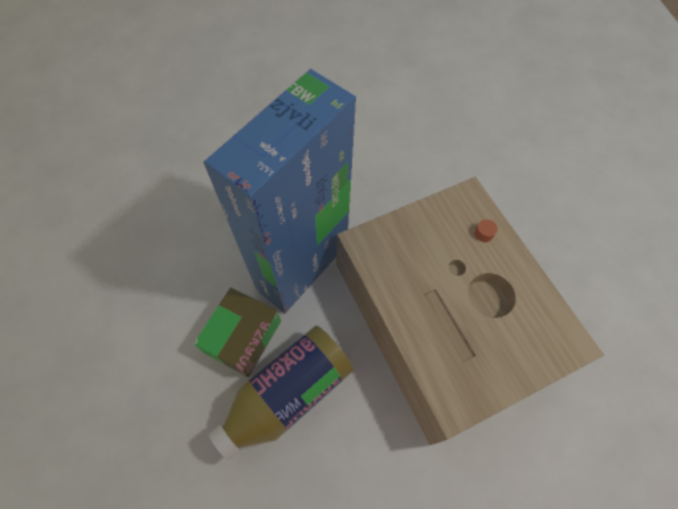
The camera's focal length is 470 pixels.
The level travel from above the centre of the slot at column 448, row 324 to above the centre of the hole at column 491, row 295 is 0.052 metres.
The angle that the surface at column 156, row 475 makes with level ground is 0 degrees.
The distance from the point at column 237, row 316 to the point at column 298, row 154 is 0.214 metres.
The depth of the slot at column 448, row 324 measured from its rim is 0.004 metres.
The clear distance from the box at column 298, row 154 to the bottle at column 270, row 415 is 0.039 metres.
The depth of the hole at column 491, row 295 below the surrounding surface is 0.021 metres.
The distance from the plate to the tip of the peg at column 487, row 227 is 0.013 metres.
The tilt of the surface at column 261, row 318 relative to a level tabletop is 1 degree.
